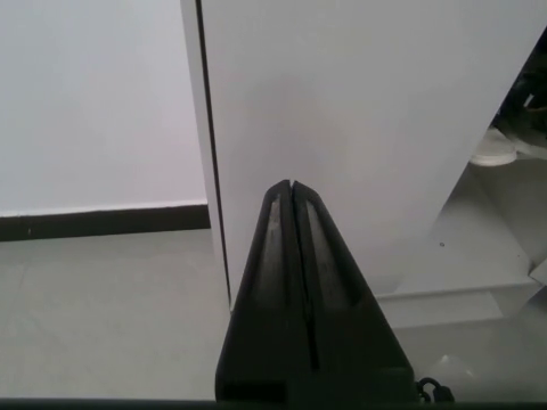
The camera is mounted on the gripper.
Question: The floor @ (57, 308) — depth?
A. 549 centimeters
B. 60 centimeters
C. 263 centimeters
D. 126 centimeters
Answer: B

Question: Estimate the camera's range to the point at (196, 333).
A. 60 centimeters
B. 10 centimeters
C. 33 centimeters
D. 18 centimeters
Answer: A

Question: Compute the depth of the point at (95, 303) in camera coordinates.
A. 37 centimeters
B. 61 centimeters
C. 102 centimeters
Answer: B

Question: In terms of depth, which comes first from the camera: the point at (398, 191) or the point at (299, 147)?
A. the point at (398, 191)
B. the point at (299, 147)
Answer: B

